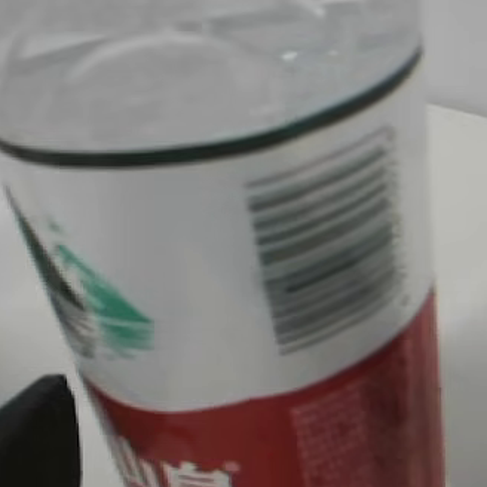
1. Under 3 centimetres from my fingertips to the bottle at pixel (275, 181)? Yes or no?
No
